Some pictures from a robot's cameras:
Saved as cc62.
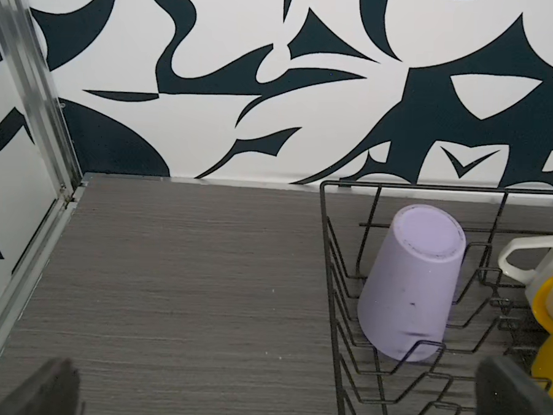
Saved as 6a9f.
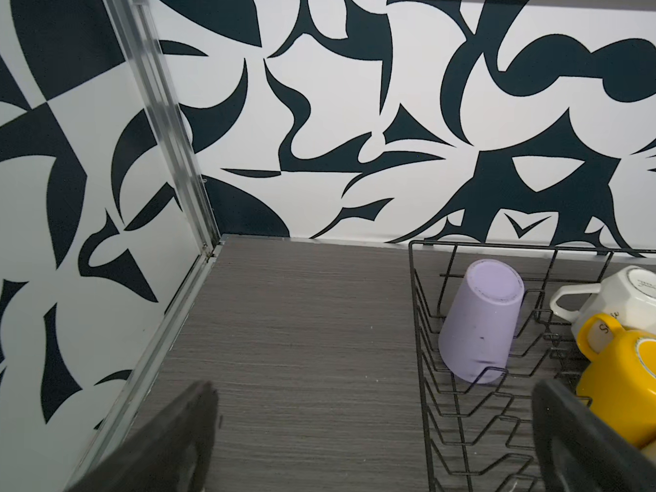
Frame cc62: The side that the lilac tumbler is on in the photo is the right.
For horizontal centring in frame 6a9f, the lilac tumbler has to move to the left.
